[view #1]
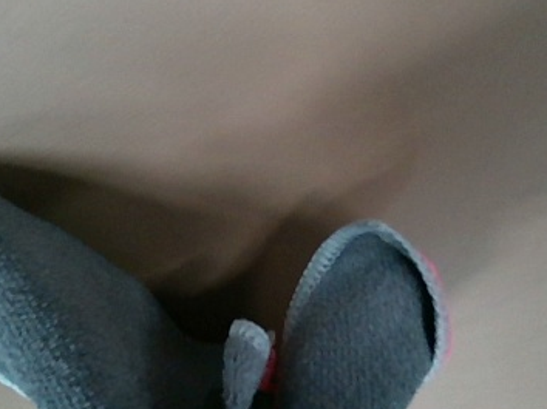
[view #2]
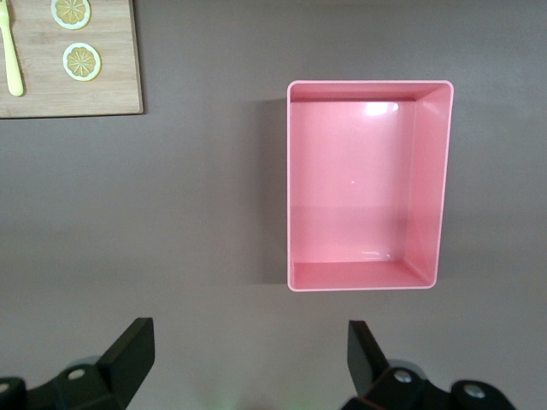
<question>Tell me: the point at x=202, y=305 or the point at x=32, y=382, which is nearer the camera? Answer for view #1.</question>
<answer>the point at x=32, y=382</answer>
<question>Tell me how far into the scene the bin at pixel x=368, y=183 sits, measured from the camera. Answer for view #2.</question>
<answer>59.3 centimeters</answer>
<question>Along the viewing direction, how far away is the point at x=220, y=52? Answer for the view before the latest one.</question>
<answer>16.8 centimeters</answer>
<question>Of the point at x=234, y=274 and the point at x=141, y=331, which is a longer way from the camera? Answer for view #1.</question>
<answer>the point at x=234, y=274</answer>
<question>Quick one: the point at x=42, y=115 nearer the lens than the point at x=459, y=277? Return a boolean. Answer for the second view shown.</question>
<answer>true</answer>
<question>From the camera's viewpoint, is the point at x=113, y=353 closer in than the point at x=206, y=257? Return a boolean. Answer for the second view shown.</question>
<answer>true</answer>
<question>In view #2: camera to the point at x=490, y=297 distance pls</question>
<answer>64.4 centimeters</answer>
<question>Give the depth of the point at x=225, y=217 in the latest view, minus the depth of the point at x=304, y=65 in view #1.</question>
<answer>43.5 centimeters</answer>
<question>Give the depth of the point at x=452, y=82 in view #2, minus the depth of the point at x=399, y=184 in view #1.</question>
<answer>37.0 centimeters</answer>
